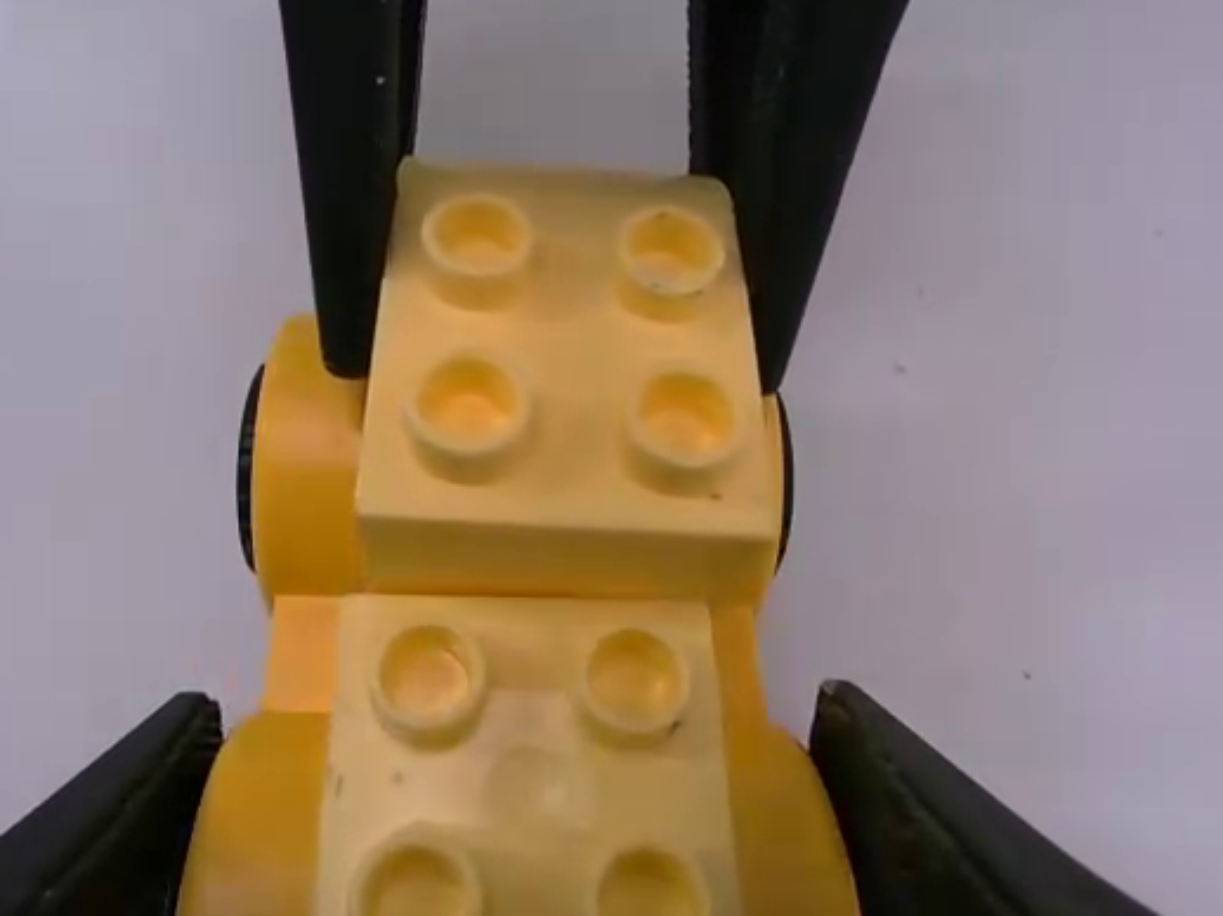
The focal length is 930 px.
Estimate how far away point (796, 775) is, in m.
0.078
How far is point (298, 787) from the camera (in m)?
0.076
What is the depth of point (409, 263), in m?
0.080
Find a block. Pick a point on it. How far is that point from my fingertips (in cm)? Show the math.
Where the fingertips would meet: pixel (512, 742), depth: about 9.5 cm
Block: pixel (567, 445), depth: about 7.3 cm
Forward = object depth - fingertip depth = 7.3 - 9.5 = -2.2 cm
Right of the fingertips: about 0.4 cm
Down from the fingertips: about -3.1 cm
Total distance = sqrt(forward^2 + right^2 + down^2) = sqrt((-2.2)^2 + 0.4^2 + (-3.1)^2) = 3.8 cm
